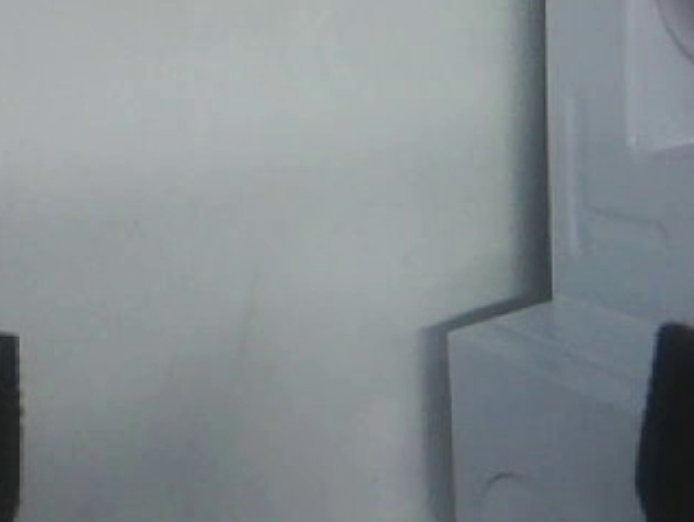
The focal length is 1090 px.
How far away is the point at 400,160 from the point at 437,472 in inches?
3.22

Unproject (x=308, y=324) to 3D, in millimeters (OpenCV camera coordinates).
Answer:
(-9, 15, 259)

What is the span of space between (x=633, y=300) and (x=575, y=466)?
42mm

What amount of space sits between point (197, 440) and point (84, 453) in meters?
0.026

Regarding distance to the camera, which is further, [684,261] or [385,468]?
[385,468]

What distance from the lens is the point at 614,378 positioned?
225 millimetres

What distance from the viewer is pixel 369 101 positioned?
0.257 metres

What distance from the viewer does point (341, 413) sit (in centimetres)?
26.9

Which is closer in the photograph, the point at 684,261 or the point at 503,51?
the point at 684,261

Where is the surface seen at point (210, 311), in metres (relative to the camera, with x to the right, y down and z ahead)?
(-0.030, 0.011, 0.243)

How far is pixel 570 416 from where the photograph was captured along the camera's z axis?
9.34 inches

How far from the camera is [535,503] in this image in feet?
0.826

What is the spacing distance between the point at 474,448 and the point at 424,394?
20 millimetres

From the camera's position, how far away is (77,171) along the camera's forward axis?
0.222m

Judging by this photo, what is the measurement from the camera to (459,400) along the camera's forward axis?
0.271 metres

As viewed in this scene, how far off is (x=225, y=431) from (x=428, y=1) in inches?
4.42

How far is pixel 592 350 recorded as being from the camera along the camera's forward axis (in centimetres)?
23.0

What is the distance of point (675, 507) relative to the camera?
118 mm

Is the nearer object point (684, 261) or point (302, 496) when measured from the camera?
point (684, 261)

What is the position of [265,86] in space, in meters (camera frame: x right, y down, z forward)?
(-0.018, -0.039, 0.241)

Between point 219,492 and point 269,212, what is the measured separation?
63 millimetres
